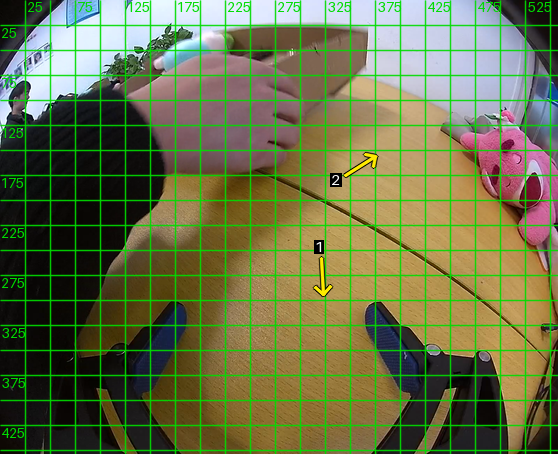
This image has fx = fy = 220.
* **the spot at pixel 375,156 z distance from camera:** 21.1 centimeters
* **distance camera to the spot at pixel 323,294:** 12.1 centimeters
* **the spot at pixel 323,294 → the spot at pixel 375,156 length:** 17.7 centimeters
